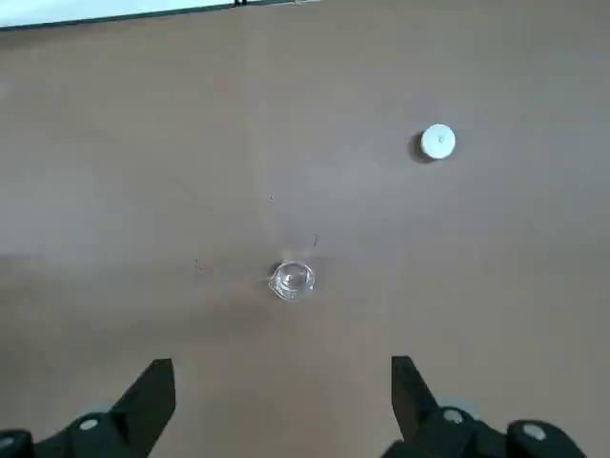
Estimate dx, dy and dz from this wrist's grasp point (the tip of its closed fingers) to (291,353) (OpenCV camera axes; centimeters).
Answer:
(-1.6, 14.6, 44.7)

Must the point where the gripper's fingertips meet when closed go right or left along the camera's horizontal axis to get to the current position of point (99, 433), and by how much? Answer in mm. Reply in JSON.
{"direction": "left", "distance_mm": 43}

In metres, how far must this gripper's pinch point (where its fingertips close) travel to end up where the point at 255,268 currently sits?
0.446

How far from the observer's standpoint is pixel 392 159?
58.8cm

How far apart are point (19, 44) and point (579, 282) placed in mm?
971

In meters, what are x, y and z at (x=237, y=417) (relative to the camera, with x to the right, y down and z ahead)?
(-0.113, 0.309, 0.607)

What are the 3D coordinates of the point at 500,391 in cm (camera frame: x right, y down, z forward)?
(32.3, 26.8, 60.8)

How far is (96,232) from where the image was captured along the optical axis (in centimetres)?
59.0

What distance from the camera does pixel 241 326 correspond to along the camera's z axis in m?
0.600

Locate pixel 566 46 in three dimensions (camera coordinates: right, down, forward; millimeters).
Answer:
(413, -292, 581)

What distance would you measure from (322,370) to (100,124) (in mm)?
533

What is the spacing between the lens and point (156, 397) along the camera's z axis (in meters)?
0.123

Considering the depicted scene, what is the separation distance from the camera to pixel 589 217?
595 mm

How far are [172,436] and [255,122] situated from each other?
0.533 m

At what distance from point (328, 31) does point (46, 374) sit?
2.353ft

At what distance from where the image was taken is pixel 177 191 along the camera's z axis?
588mm

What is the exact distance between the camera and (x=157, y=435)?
0.123m

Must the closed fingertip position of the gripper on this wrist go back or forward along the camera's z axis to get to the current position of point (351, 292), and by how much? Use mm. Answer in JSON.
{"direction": "forward", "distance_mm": 443}

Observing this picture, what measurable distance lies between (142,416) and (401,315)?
0.535 metres

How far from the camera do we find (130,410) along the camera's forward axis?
0.350 feet

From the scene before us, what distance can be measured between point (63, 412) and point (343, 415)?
46.2 centimetres

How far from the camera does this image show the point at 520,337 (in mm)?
604
